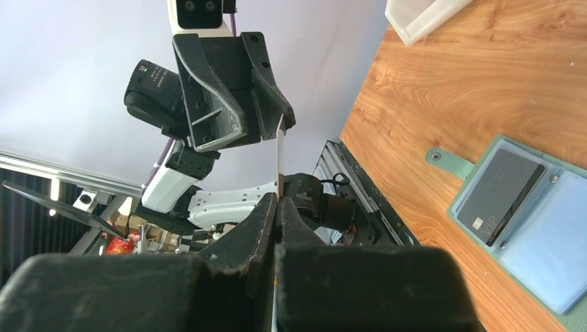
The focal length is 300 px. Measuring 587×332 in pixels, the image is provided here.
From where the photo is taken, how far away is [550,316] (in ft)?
0.74

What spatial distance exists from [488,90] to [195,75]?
0.32 meters

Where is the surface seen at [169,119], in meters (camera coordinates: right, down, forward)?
(-0.136, -0.051, 0.333)

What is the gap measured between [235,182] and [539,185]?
0.71 meters

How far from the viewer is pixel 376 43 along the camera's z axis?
0.72m

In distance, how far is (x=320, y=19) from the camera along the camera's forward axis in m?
0.69

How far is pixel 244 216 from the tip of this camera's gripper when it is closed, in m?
0.40

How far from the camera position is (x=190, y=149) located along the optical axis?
0.38 metres

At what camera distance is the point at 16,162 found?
736mm

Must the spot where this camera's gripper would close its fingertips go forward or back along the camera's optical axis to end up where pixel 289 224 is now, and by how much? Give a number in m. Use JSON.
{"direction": "back", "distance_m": 0.049}

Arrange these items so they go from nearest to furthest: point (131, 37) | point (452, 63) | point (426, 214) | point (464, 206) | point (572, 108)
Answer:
1. point (572, 108)
2. point (464, 206)
3. point (426, 214)
4. point (452, 63)
5. point (131, 37)

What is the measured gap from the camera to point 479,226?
292mm

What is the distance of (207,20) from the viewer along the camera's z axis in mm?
274

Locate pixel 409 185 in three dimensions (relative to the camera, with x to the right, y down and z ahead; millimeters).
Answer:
(174, 30, 434)

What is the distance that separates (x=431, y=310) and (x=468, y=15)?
50.1 cm

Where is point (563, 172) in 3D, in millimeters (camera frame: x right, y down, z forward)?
(219, 7, 236)

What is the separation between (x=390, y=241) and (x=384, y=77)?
34.2 centimetres

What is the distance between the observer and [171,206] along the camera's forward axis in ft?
1.78

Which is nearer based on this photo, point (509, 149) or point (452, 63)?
point (509, 149)

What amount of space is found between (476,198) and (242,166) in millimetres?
620

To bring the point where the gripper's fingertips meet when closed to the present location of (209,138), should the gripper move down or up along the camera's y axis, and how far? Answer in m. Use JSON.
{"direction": "up", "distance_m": 0.040}

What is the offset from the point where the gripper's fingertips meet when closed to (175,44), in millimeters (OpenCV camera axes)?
(-90, -118, 96)

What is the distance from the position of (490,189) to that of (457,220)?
0.05 m

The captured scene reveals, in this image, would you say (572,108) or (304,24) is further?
(304,24)

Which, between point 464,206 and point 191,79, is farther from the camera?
point 464,206

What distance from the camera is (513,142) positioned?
0.29m

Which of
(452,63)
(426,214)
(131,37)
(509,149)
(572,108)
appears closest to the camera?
(572,108)
